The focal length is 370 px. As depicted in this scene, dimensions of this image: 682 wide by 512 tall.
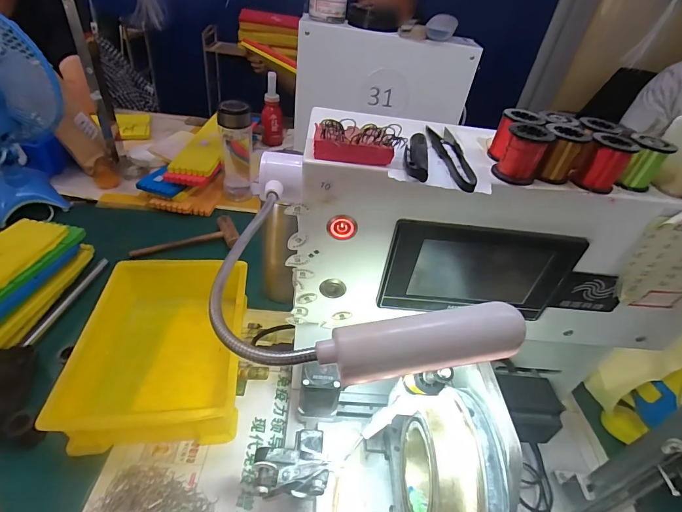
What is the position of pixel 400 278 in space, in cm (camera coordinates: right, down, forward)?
(4.6, 1.7, 27.9)

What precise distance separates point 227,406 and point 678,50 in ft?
7.42

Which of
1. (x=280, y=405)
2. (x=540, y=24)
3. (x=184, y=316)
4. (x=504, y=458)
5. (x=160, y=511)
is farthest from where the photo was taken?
(x=540, y=24)

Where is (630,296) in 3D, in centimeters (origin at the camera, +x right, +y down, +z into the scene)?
(22.7, 3.2, 28.7)

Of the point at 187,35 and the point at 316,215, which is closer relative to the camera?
the point at 316,215

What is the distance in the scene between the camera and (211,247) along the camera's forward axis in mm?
677

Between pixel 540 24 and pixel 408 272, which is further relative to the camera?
pixel 540 24

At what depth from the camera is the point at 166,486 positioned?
368mm

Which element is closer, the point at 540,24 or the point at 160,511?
the point at 160,511

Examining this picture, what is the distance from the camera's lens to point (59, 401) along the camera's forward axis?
369mm

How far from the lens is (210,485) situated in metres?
0.38

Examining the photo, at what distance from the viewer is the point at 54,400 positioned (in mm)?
365

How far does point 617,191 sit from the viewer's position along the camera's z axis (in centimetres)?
24.5

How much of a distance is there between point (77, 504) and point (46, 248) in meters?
0.33

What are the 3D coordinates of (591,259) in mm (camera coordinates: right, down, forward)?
(184, 3, 269)

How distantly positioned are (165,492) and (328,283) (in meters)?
0.28

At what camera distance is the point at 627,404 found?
470 millimetres

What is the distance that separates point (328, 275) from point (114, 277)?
0.36m

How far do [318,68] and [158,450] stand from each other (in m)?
0.68

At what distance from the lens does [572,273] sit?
277 mm

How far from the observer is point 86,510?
35.0cm

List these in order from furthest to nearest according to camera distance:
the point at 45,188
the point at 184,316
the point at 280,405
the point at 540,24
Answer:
the point at 540,24 > the point at 45,188 > the point at 184,316 > the point at 280,405

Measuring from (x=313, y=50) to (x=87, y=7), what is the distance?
0.43 m
